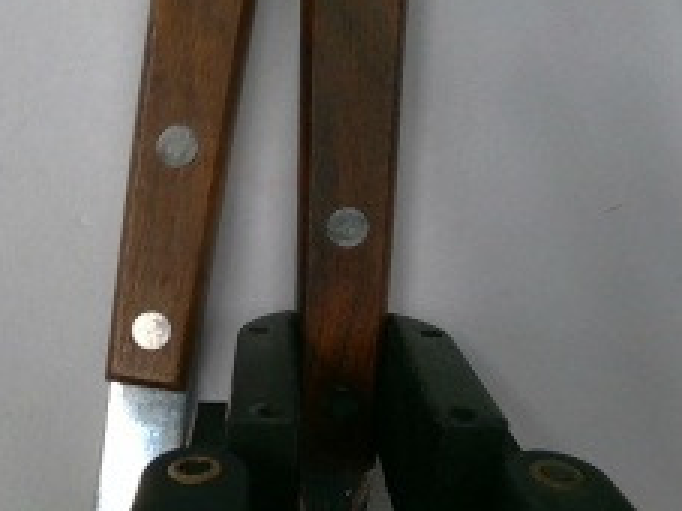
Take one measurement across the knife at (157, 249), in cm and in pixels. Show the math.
True span ≈ 1.3 cm
Endpoints: (123, 245), (209, 256)
Apparent span = √((209 − 123)² + (256 − 245)²) = 87 px
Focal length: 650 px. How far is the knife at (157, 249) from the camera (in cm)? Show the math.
Depth = focal length × true span ÷ apparent span = 650 × 1.3 ÷ 87 = 9.7 cm
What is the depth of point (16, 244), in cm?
10.7
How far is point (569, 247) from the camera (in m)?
0.11
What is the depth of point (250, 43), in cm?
10.3
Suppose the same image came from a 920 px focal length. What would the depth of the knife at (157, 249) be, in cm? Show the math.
Depth = focal length × true span ÷ apparent span = 920 × 1.3 ÷ 87 = 13.7 cm
